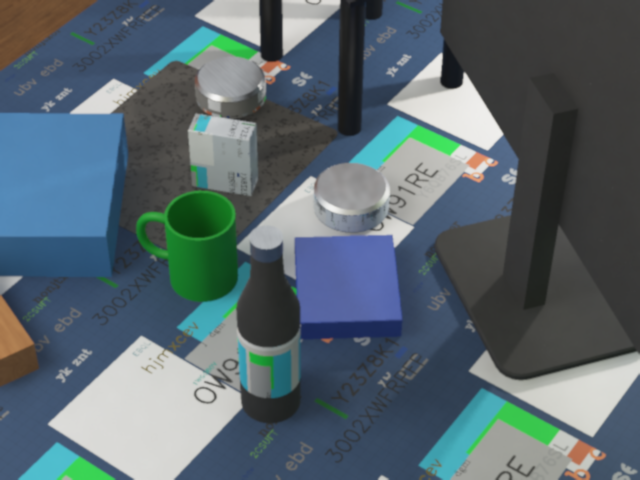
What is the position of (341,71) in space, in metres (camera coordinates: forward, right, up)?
(1.706, 0.025, 0.193)

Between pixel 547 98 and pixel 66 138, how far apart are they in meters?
0.57

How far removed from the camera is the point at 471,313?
156.0 cm

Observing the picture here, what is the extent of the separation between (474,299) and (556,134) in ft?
0.82

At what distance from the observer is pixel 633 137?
1281 millimetres

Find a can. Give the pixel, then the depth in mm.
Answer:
(230,87), 1775 mm

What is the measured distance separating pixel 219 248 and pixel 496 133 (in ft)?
1.38

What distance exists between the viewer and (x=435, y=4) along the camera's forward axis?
195.4 centimetres

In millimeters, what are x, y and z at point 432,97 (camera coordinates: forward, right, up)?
(1820, 138, 174)

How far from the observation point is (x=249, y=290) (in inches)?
53.62

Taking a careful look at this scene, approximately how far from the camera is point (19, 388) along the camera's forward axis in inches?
58.94

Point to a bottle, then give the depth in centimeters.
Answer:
(269,333), 137.2 centimeters

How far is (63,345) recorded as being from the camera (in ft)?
5.04

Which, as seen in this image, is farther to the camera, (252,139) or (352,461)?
(252,139)

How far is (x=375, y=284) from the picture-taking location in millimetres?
1563

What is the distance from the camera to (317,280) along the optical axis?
1567mm

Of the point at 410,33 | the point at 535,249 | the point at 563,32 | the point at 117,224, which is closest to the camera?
the point at 563,32

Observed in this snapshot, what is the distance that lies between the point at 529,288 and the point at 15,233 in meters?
0.54

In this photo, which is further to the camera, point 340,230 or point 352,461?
point 340,230
